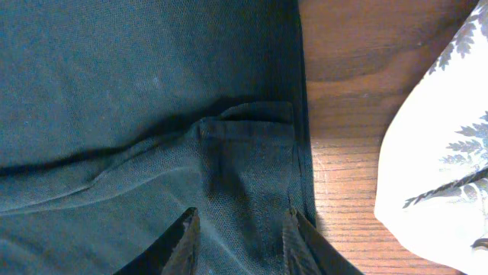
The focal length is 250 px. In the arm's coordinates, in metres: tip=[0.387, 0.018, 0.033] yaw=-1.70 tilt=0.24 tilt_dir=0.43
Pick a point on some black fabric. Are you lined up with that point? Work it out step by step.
Black fabric: pixel (155, 122)
Spot straight below the gripper: (251, 187)
Error right in the picture: about -0.054 m
Error up in the picture: about 0.032 m
Picture right, in the arm's axes = (cos(yaw), sin(yaw)) = (cos(-1.70), sin(-1.70)) = (-0.129, -0.992)
Picture up, in the arm's axes = (-sin(yaw), cos(yaw)) = (0.992, -0.129)
Move = error right * picture right + error up * picture up = -0.054 * (-0.129, -0.992) + 0.032 * (0.992, -0.129) = (0.039, 0.049) m
Goal = tip + move = (0.387, 0.018) + (0.039, 0.049) = (0.426, 0.067) m
Distance to move = sqrt(0.039^2 + 0.049^2) = 0.063 m
Lined up (within 0.02 m)? 0.063 >= 0.02, so no
